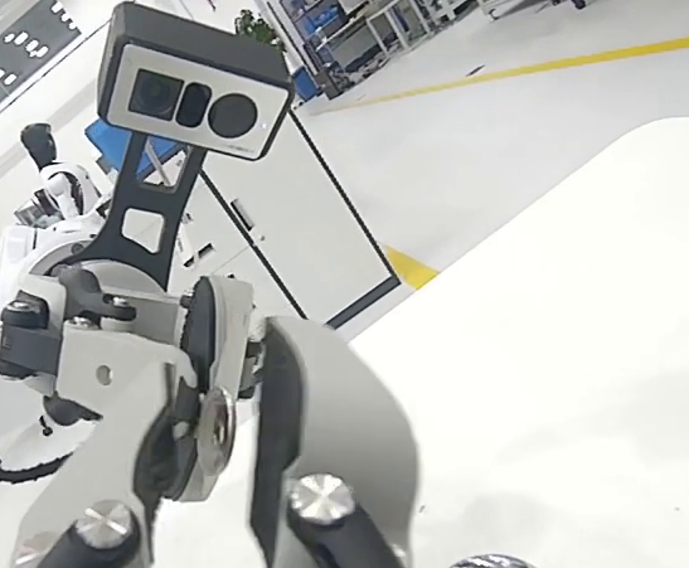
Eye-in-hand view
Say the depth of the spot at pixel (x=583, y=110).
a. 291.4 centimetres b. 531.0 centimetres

a

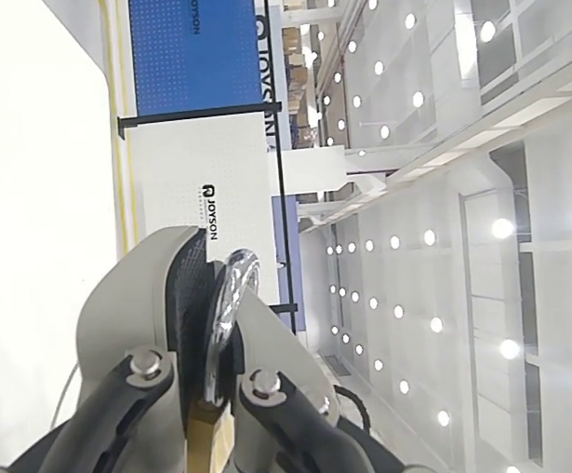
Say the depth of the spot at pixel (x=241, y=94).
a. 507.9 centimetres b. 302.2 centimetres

b

